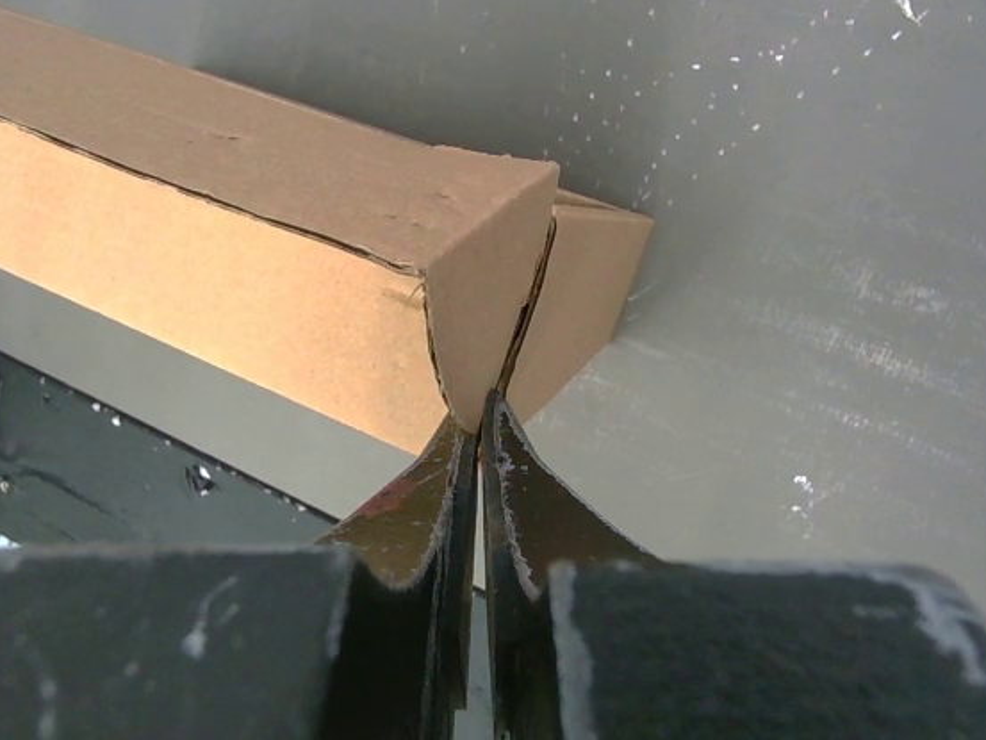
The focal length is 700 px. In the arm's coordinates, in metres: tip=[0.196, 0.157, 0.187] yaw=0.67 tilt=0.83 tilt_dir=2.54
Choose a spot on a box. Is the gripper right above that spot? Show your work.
Box: pixel (334, 259)
Going straight down, the gripper lands at: (558, 361)
Error right in the image ≈ -0.029 m
Error up in the image ≈ 0.032 m
Image right, in the arm's axes = (cos(yaw), sin(yaw)) = (cos(0.67), sin(0.67)) = (0.784, 0.621)
Image up, in the arm's axes = (-sin(yaw), cos(yaw)) = (-0.621, 0.784)
Move = error right × image right + error up × image up = -0.029 × (0.784, 0.621) + 0.032 × (-0.621, 0.784) = (-0.043, 0.007) m
Target = tip + move = (0.196, 0.157) + (-0.043, 0.007) = (0.153, 0.164) m
Length of the move = √((-0.043)² + 0.007²) = 0.044 m
Lined up (within 0.02 m)? 0.044 ≥ 0.02, so no
